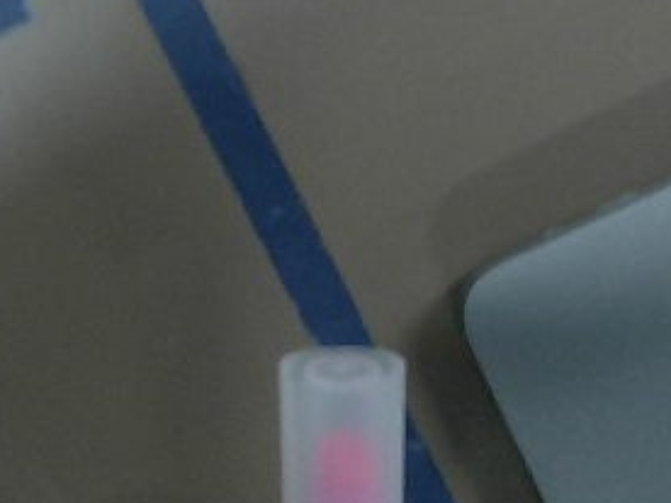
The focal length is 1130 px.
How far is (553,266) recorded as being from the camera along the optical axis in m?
0.201

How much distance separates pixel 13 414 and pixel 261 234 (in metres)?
0.057

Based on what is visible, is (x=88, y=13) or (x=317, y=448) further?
(x=88, y=13)

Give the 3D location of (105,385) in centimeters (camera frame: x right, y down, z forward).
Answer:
(-4.3, 2.5, 20.5)

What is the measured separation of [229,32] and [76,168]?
0.036m

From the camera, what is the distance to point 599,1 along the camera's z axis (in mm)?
203

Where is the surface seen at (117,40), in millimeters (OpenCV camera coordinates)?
(-38, -37, 198)

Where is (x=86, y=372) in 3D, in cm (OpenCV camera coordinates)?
(-4.6, 2.2, 20.5)

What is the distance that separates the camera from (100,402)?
0.206m

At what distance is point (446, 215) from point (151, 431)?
0.067 metres

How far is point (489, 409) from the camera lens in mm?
211

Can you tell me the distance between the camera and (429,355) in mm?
209

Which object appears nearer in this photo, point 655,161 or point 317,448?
point 317,448

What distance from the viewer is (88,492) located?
0.681ft

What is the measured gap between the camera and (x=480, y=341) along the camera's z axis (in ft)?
0.659

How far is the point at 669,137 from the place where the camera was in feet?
0.679

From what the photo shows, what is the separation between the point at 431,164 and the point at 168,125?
0.155ft

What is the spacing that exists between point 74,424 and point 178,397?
0.020 meters

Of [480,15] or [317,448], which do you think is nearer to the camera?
[317,448]

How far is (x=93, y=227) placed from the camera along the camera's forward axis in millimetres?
202

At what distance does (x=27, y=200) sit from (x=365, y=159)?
0.200 ft
